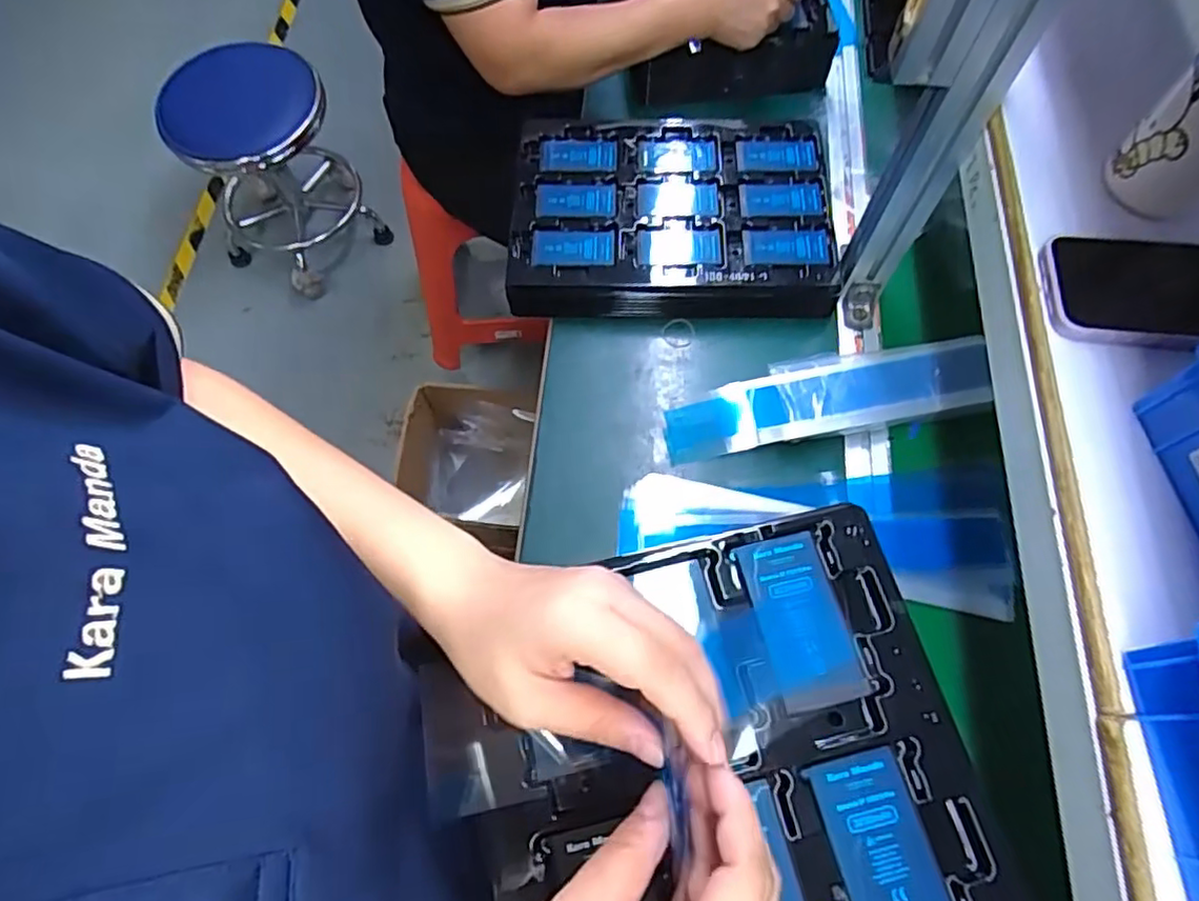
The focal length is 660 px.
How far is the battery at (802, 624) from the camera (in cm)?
33.6
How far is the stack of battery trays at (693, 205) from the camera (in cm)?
71.4
